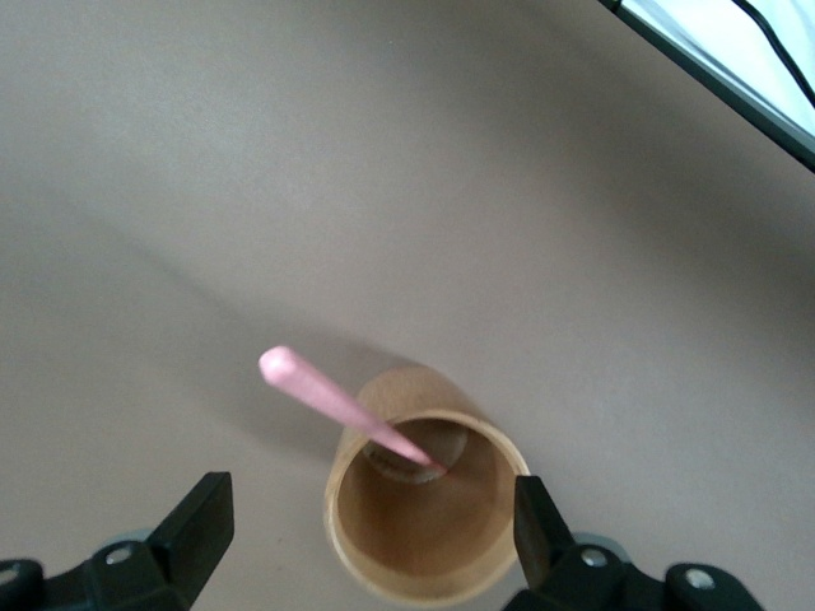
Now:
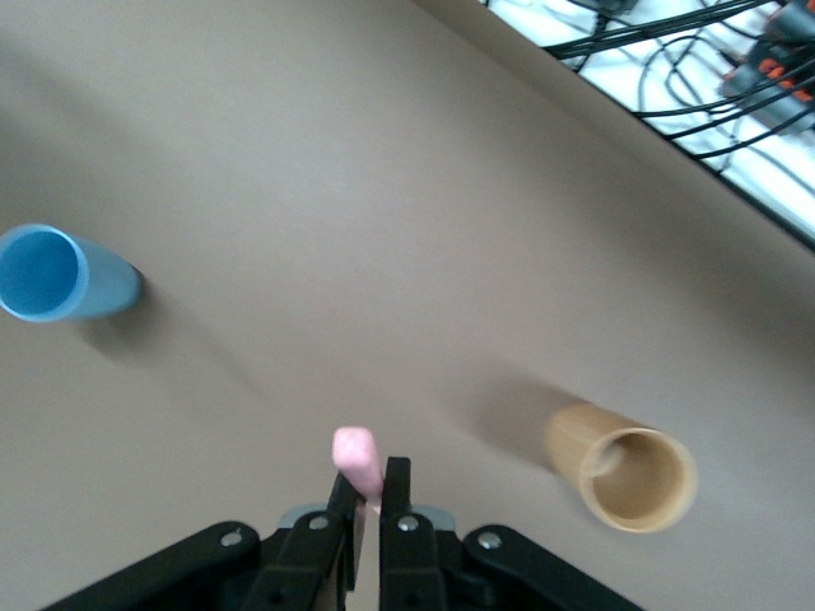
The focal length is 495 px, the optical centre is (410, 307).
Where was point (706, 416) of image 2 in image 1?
[597, 381]
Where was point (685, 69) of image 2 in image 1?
out of view
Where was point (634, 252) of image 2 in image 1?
[482, 127]
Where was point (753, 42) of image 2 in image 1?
out of view
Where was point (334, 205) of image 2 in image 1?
out of view
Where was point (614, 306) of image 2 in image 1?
[452, 213]
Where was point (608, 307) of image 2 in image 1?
[442, 216]
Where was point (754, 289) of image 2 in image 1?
[667, 183]
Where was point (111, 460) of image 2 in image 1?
out of view
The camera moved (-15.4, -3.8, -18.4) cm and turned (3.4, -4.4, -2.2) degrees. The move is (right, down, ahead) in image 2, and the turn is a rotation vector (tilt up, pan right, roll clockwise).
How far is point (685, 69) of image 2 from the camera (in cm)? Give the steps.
Match in image 1: out of view, so can't triangulate
Depth ≈ 50.6 cm
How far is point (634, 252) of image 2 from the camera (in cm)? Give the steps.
Match in image 1: (482, 127)
Lens distortion: small
Corrected for the turn = (482, 127) rotated by (-3.4, 4.4, 2.2) degrees = (526, 161)
Disparity in x = 526 - 634 = -108 px
Pixels from centre = 526 - 410 = 116 px
Depth = (focal length * move right - pixels from centre * move ahead) / disparity = (495 * (-15.4) - 116 * (-18.4)) / (-108) = (-7623 - (-2134.4)) / (-108) = -5488.6 / (-108) = 50.8 cm
